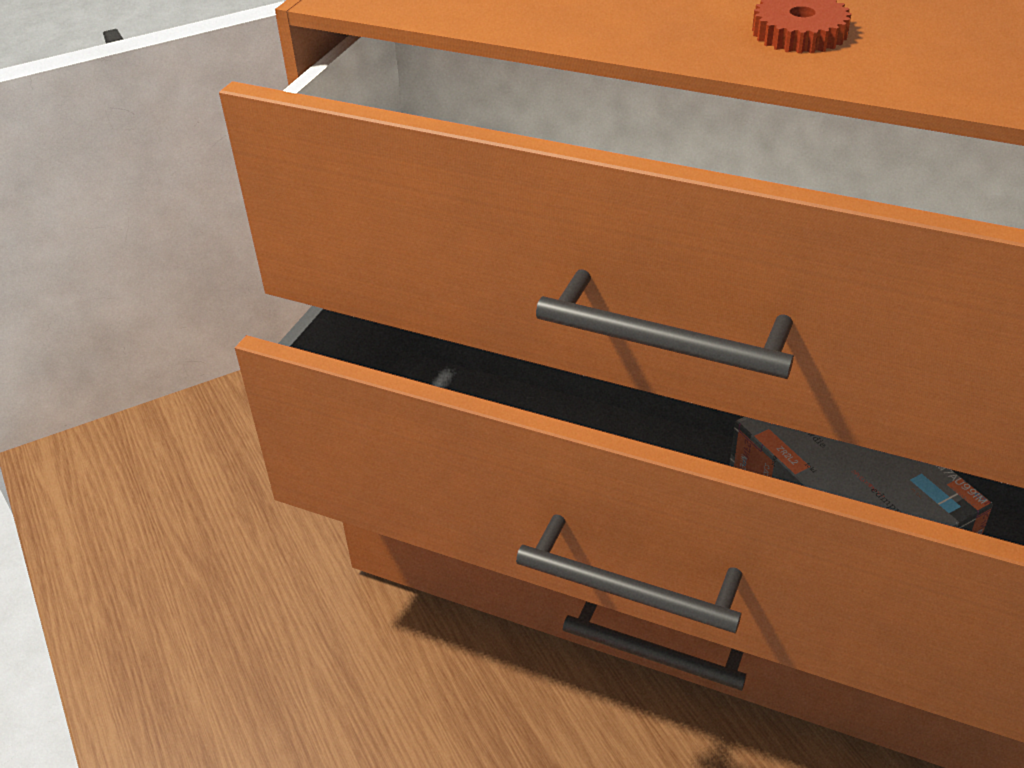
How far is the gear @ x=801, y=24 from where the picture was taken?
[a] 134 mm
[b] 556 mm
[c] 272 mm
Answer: b
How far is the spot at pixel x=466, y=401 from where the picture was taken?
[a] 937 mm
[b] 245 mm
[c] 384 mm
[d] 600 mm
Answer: d
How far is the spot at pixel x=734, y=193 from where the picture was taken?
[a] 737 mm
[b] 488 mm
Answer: b
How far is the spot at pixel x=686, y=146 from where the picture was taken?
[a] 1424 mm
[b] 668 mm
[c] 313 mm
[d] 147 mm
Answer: b
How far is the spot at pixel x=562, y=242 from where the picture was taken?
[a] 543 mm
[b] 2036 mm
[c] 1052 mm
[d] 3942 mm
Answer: a
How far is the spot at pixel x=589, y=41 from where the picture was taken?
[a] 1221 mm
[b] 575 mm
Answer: b
